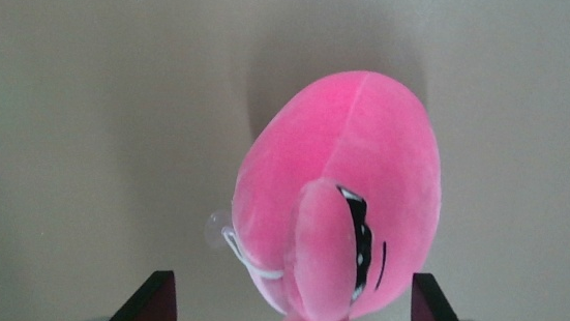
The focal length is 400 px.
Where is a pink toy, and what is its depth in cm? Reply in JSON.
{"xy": [335, 206], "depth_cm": 16.4}
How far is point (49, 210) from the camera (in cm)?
40.4
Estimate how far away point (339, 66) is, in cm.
31.8
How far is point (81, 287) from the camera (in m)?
0.429
